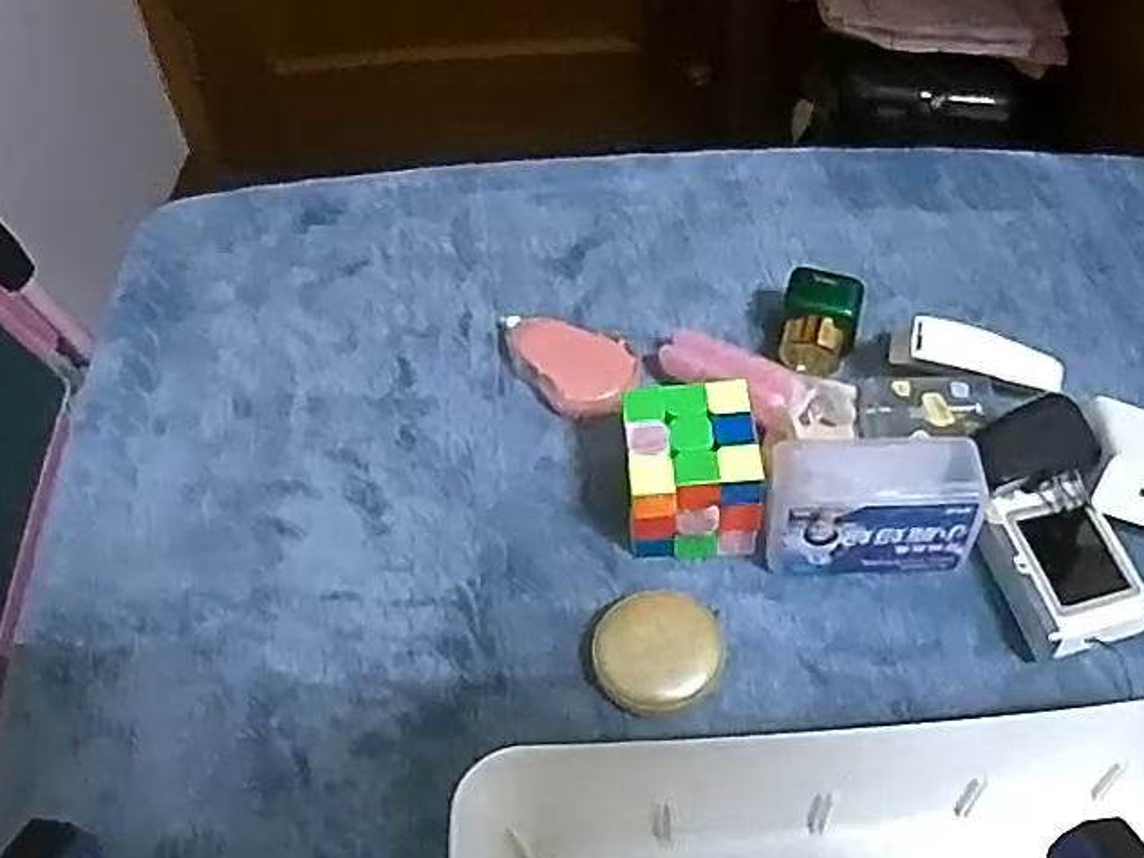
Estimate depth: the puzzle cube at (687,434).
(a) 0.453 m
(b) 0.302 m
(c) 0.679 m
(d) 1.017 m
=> a
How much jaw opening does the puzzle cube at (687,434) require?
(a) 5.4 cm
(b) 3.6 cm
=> a
